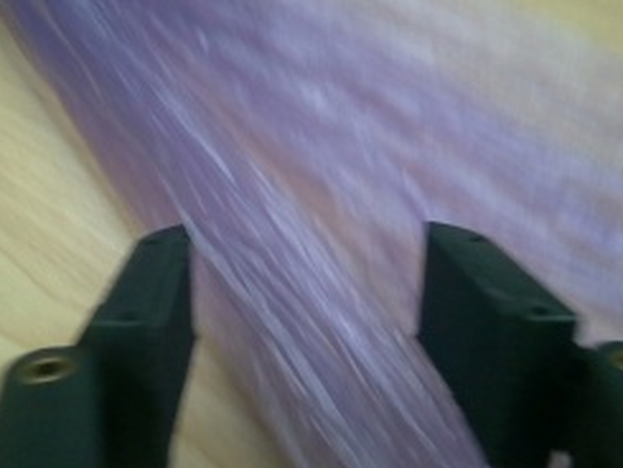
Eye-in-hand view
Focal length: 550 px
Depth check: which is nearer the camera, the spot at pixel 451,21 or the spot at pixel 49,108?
The spot at pixel 49,108 is the nearer one.

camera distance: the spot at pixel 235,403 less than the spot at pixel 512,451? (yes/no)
no

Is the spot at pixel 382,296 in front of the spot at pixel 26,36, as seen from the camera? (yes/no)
yes

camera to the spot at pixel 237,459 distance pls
It's about 11.1 cm away.

